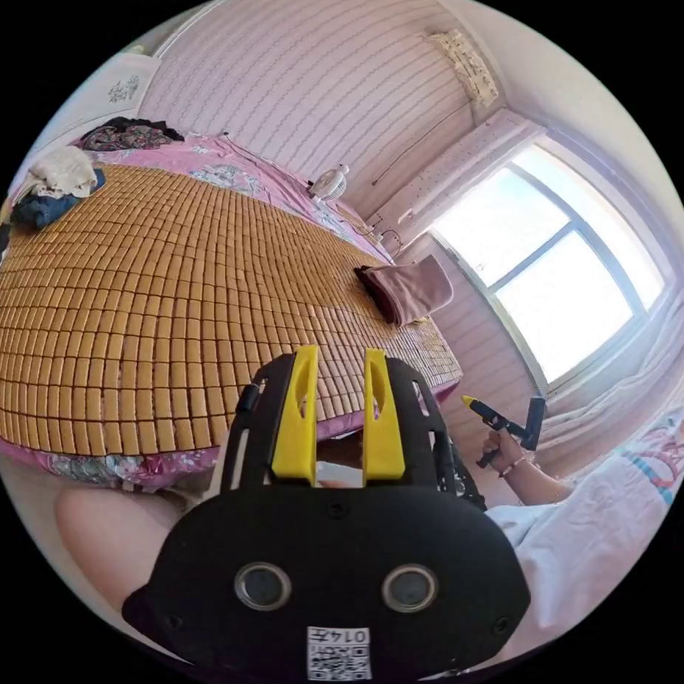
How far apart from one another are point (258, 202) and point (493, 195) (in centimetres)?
239.7

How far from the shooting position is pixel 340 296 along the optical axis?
2.336ft

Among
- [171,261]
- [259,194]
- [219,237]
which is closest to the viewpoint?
[171,261]

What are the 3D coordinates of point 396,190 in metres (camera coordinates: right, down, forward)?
(0.666, -1.900, 2.128)

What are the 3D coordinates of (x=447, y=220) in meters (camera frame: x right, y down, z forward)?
(1.194, -1.392, 1.937)

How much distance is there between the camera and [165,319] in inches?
11.33

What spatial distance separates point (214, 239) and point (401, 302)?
70.1 cm

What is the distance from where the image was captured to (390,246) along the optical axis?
2061mm

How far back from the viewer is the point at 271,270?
555 mm

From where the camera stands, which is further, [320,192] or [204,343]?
[320,192]

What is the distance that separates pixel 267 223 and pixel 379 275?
50.2cm

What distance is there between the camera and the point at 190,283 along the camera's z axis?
35.2cm

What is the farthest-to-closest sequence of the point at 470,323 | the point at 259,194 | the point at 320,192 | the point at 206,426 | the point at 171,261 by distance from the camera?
the point at 470,323 → the point at 320,192 → the point at 259,194 → the point at 171,261 → the point at 206,426

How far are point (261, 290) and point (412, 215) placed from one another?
7.333ft

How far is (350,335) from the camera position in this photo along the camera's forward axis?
61.7 cm

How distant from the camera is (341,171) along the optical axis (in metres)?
1.181

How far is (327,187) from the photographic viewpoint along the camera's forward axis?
1.218 metres

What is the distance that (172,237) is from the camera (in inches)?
14.55

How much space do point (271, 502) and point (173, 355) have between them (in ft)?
1.118

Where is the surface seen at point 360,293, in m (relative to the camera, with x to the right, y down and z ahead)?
(0.075, -0.204, 0.847)

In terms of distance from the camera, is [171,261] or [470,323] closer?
[171,261]

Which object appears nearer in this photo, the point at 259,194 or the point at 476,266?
the point at 259,194

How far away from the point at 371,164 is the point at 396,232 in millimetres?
849
